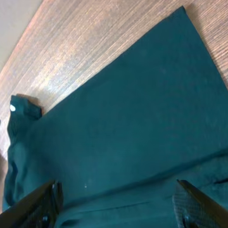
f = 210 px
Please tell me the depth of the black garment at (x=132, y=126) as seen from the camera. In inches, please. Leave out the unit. 13.1
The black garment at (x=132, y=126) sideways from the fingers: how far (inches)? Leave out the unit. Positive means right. +0.9
